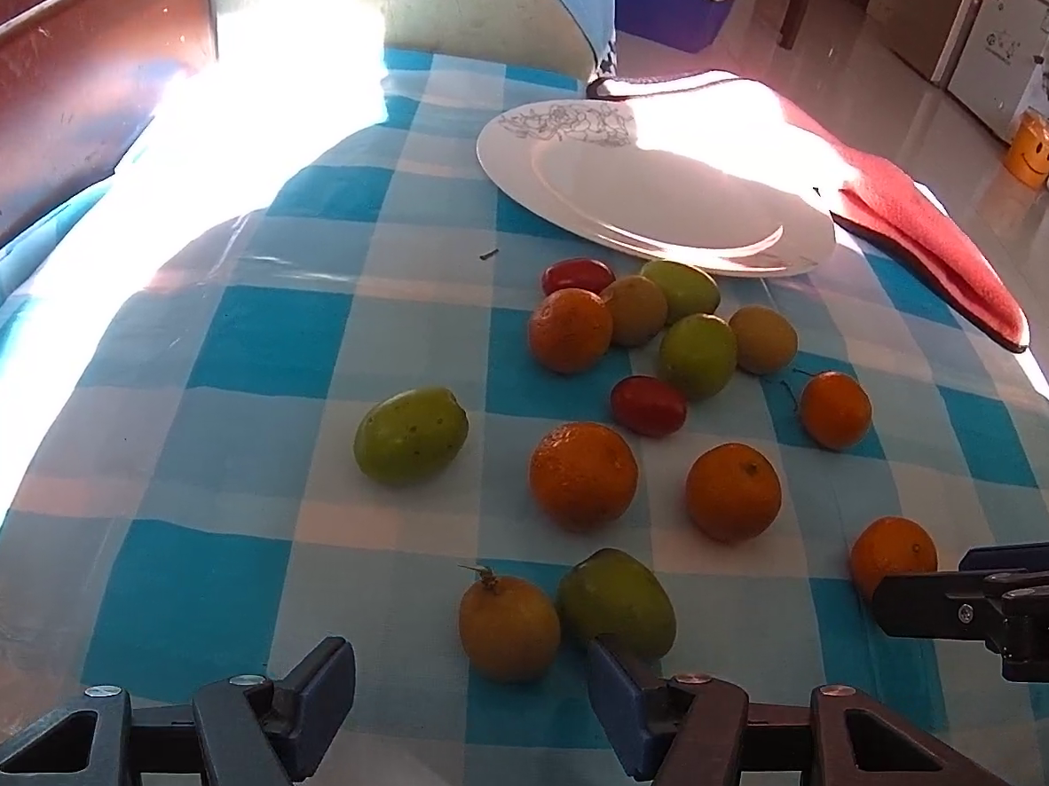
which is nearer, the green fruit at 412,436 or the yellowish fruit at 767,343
green fruit

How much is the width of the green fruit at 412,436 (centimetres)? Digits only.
3.7

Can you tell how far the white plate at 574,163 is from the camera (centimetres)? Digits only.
34.6

